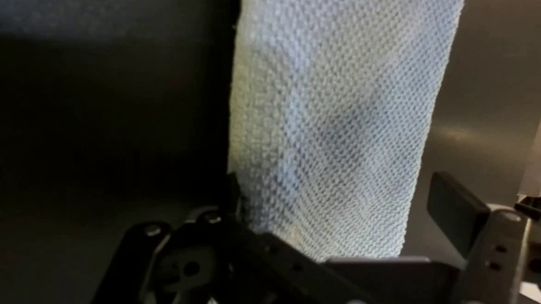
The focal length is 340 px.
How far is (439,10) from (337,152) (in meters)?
0.111

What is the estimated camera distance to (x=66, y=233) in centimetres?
11.2

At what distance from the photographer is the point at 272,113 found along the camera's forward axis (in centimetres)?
14.1

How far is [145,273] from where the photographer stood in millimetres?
89

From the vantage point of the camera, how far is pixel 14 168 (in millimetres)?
98

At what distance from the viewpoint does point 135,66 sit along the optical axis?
0.111m

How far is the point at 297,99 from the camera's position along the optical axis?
14.8 centimetres

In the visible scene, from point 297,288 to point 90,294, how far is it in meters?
0.088

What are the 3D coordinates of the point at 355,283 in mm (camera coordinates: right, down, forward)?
(22, 34, 88)

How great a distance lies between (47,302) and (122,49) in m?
0.087

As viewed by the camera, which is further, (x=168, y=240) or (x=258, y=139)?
(x=258, y=139)

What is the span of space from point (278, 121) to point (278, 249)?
6.6 centimetres

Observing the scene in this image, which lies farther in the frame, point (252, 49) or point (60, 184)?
point (252, 49)

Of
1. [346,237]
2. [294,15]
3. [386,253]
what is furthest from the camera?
[386,253]

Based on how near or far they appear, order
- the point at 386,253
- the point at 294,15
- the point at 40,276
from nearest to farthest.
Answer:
the point at 40,276 < the point at 294,15 < the point at 386,253

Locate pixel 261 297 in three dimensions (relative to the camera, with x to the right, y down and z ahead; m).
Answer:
(-0.003, 0.044, 0.103)

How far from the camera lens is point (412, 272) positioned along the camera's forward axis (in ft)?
0.299

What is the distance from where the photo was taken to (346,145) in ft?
0.606

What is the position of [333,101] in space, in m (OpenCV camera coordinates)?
(0.031, -0.025, 0.167)

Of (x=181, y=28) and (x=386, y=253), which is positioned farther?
(x=386, y=253)

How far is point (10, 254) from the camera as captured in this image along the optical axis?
104mm

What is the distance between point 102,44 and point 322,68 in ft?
0.296

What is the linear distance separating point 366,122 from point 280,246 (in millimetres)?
120
